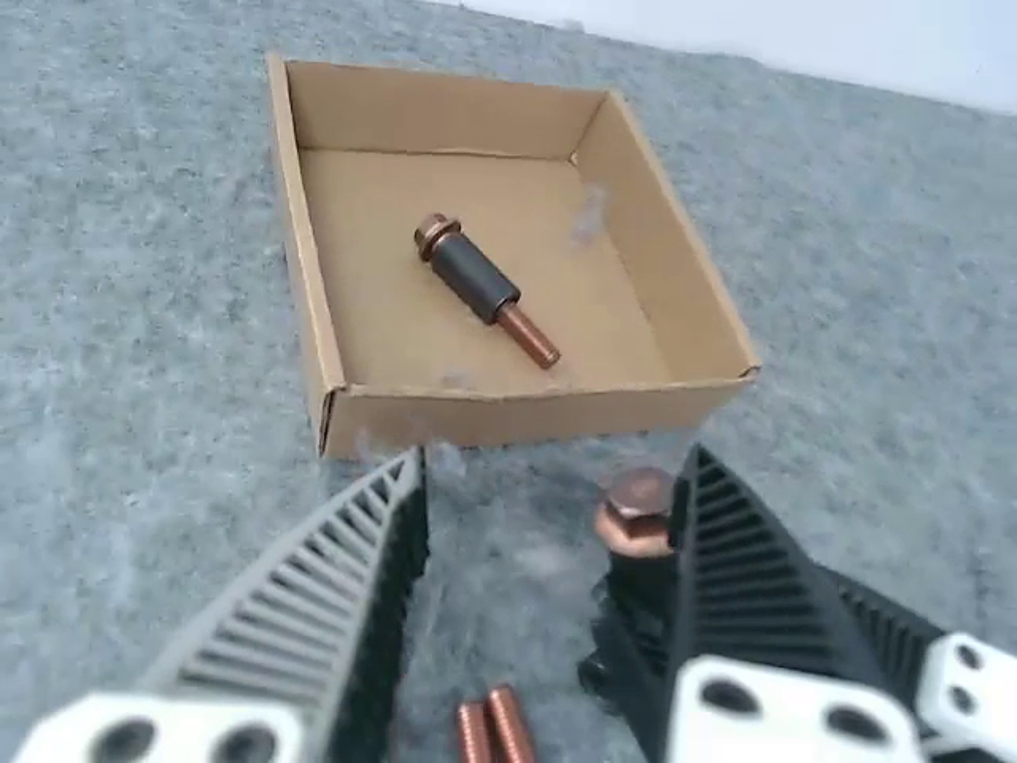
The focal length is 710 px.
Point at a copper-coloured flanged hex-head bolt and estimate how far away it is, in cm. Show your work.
Location: (447, 250)
Opposite edges: (422, 221), (552, 365)
Apparent size = √((552 − 422)² + (365 − 221)²) = 194 px
Real size ≈ 7.7 cm
Depth = focal length × real size / apparent size = 710 × 7.7 / 194 = 28.2 cm
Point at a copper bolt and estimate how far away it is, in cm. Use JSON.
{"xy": [502, 706], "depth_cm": 19.5}
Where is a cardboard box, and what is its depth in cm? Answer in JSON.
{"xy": [378, 147], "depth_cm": 32.4}
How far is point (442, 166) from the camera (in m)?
0.334
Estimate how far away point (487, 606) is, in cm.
21.1
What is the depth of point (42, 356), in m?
0.216
